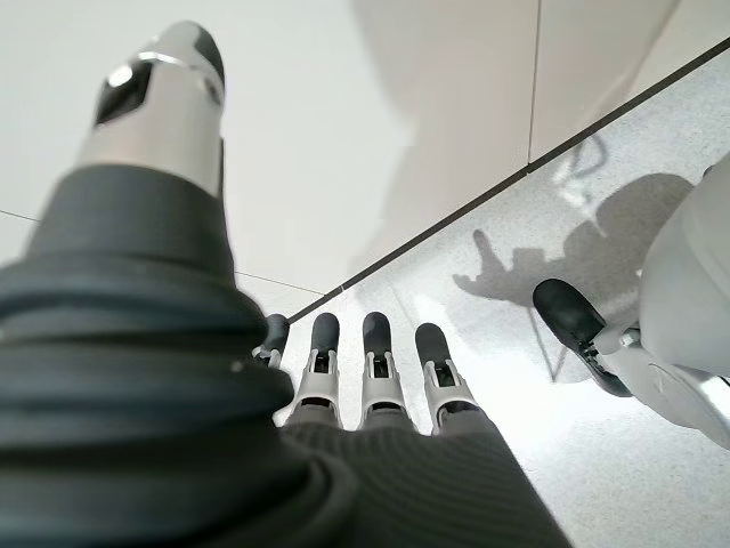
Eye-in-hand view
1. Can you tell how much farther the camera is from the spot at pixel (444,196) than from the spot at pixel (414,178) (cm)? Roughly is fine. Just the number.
8
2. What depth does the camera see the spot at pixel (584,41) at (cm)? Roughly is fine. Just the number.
39
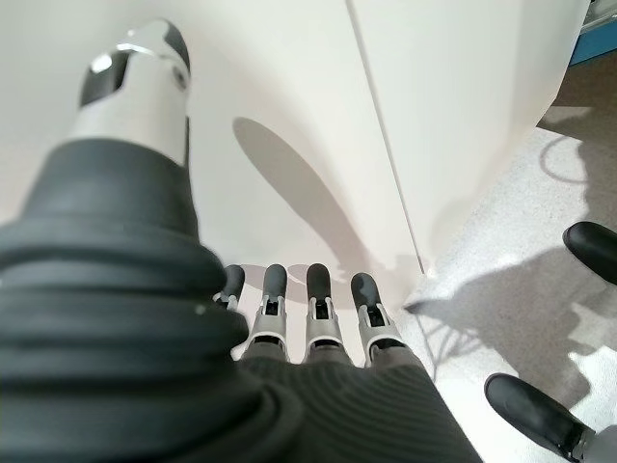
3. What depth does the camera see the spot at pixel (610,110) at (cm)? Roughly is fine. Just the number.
59
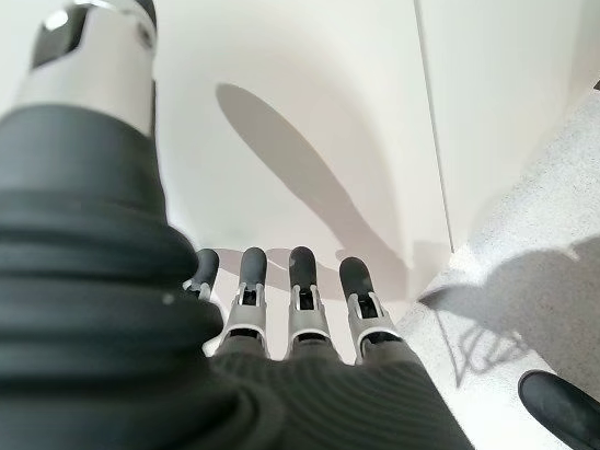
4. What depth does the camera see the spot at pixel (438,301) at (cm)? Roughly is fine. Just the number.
61
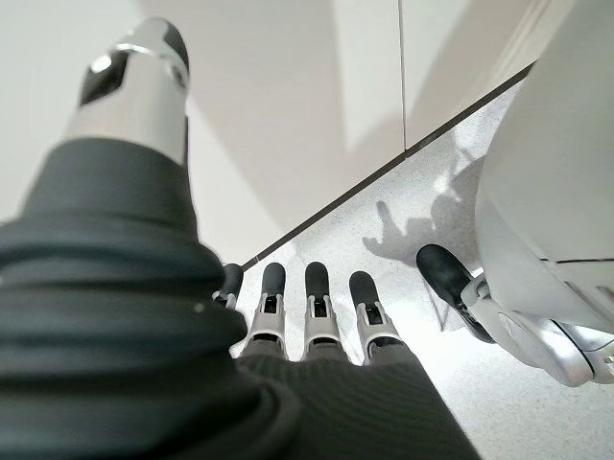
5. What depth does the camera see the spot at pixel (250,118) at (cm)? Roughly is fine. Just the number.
34
